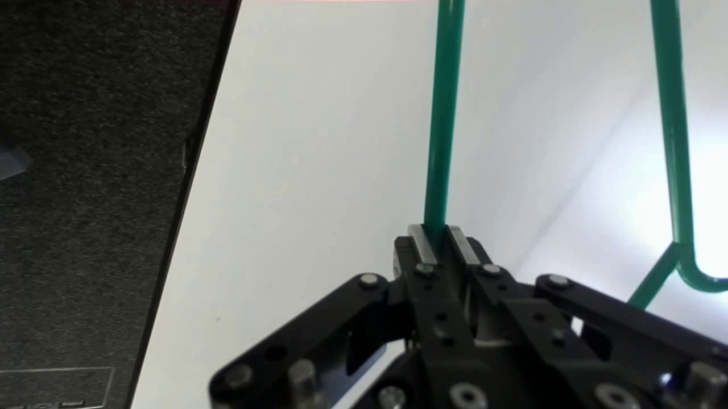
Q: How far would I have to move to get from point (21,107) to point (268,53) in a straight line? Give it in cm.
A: 87.3 centimeters.
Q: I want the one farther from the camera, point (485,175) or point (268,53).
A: Point (485,175).
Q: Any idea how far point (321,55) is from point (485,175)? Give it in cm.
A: 16.6 centimeters.
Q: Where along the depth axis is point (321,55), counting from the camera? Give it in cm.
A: 20.8 centimeters.
